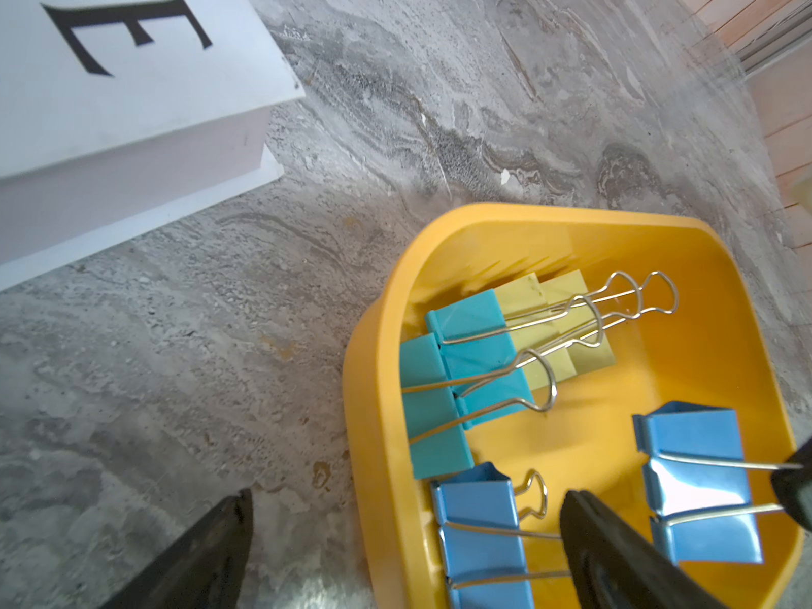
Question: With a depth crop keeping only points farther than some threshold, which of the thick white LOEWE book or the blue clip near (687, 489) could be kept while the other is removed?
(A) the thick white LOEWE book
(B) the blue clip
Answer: B

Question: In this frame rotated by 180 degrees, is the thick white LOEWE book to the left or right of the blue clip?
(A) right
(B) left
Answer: A

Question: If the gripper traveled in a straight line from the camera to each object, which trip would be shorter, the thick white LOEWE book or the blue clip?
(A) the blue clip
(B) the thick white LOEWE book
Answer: B

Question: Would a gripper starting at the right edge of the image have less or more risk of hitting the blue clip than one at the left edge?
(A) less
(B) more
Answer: B

